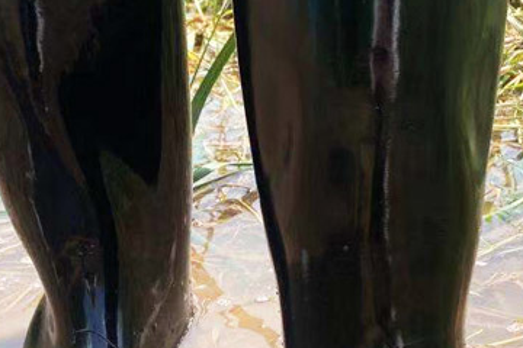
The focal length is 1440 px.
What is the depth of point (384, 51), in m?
0.616
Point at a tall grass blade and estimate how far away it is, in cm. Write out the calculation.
Location: (211, 79)
Endpoints: (192, 129), (233, 35)
Span in pixels = √((233 − 192)² + (129 − 35)²) = 103 px
True span ≈ 7.5 cm
Depth = focal length × true span ÷ span in pixels = 1440 × 7.5 ÷ 103 = 104.9 cm
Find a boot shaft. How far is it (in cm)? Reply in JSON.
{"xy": [371, 50], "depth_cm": 61.7}
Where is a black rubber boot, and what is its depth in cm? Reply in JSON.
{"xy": [394, 274], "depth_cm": 65.2}
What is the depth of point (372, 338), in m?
0.662
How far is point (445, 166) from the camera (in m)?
0.643
